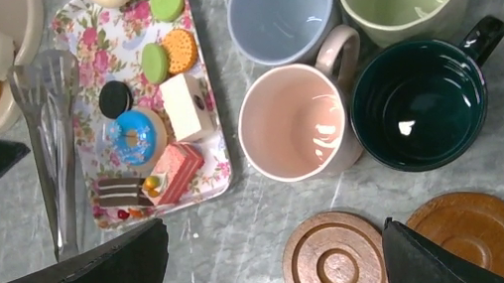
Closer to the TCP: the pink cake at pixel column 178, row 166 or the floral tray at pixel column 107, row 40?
The pink cake

